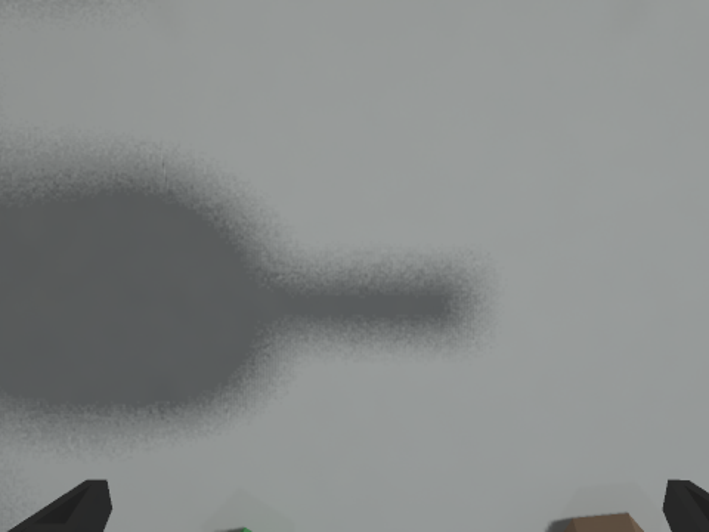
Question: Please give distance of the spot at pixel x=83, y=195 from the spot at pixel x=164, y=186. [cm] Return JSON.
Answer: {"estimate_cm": 1.9}

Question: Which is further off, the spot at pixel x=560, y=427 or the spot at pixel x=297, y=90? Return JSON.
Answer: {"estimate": "spot at pixel x=560, y=427"}

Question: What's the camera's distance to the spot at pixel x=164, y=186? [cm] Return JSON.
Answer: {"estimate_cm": 16.3}

